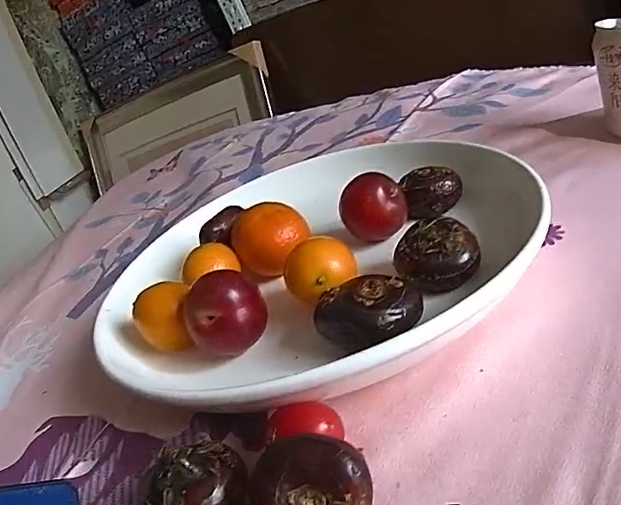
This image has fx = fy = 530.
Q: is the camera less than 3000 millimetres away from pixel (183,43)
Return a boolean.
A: true
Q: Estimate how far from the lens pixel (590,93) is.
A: 447 millimetres
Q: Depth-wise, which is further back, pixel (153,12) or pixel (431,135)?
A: pixel (153,12)
